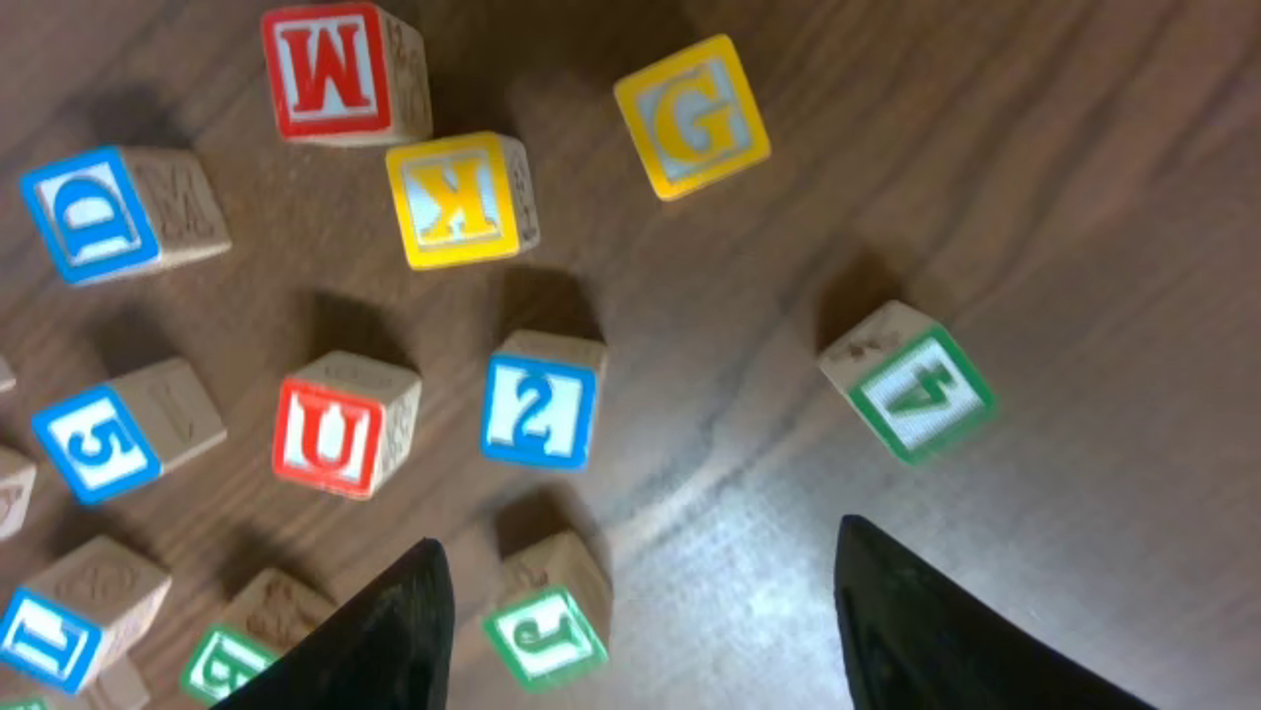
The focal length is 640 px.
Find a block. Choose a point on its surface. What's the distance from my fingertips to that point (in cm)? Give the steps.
Where the fingertips would meet: at (622, 587), depth ≈ 9.5 cm
Block: at (125, 432), depth ≈ 18.3 cm
Ahead = object depth - fingertip depth = 18.3 - 9.5 = 8.8 cm
Right of the fingertips ≈ -14.4 cm
Down from the fingertips ≈ -1.1 cm
Total distance = sqrt(ahead^2 + right^2 + down^2) = sqrt(8.8^2 + (-14.4)^2 + (-1.1)^2) = 16.9 cm
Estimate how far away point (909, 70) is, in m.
0.177
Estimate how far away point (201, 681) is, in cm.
20.3
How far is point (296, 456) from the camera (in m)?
0.182
